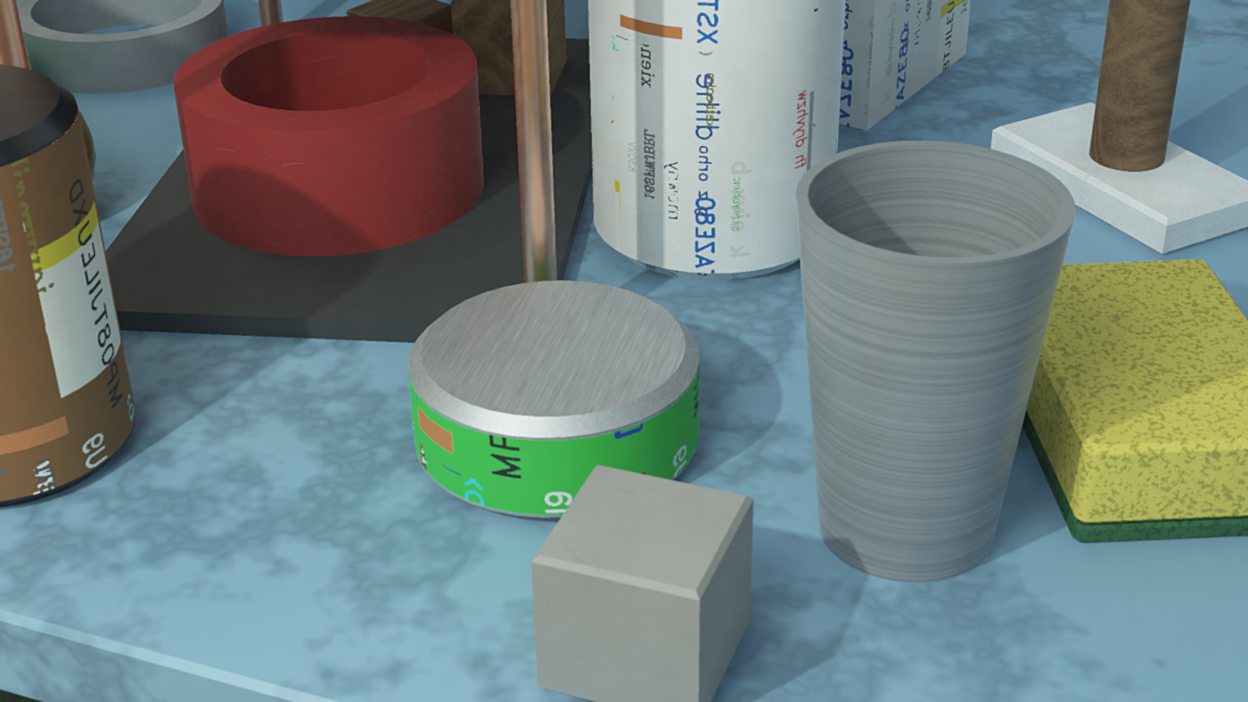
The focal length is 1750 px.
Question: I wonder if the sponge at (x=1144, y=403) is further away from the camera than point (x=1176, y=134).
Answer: No

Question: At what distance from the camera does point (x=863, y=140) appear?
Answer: 71.3cm

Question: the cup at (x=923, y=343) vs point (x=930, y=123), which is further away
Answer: Point (x=930, y=123)

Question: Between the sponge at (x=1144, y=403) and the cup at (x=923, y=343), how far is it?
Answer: 9.7cm

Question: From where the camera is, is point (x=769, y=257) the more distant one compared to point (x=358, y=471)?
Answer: Yes

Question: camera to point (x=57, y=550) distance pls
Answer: 48.7cm

